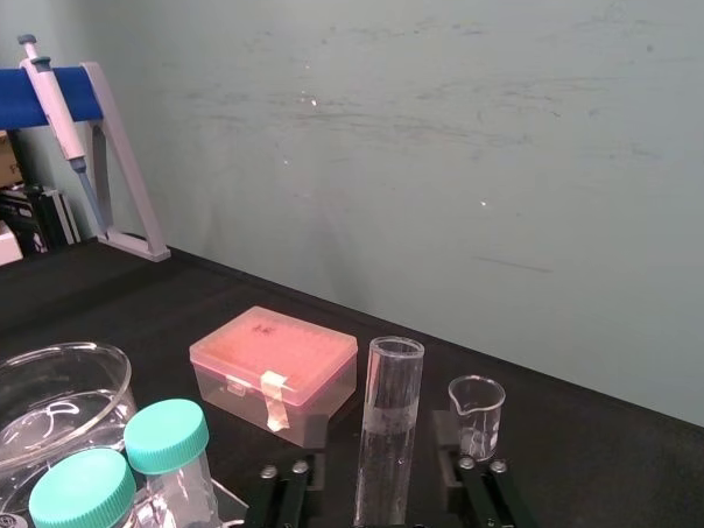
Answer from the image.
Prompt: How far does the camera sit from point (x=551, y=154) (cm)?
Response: 60.7 centimetres.

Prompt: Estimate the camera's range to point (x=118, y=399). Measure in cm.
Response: 22.7 centimetres.

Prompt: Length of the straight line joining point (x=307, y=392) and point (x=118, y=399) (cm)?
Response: 13.7 centimetres.

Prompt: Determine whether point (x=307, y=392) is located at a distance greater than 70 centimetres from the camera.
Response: No.

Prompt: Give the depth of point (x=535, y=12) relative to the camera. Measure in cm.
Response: 56.1 centimetres.

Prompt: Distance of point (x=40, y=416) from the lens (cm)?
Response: 25.6 centimetres.

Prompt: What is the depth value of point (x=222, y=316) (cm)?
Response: 52.8 centimetres.

